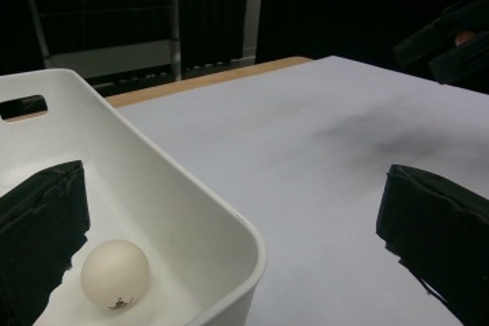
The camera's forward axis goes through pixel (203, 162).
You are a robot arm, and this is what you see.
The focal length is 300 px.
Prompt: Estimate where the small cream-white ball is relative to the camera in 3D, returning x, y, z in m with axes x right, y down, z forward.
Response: (-0.051, 0.060, 0.171)

